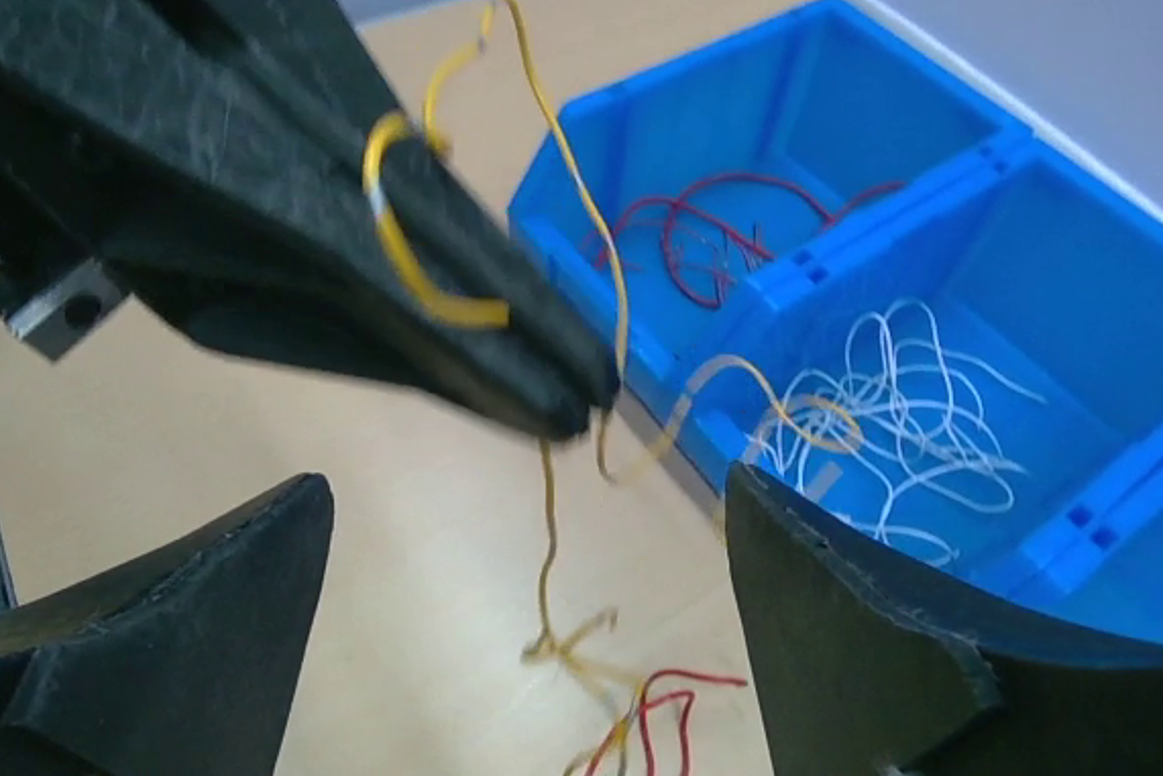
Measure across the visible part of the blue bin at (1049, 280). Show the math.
True span: about 14.8 cm
Opposite edges: (880, 230), (1148, 477)
Span in the image = sqrt((1148 - 880)^2 + (477 - 230)^2) = 364 px
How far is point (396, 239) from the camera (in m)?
0.101
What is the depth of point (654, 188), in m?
0.504
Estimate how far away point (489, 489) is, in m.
0.417
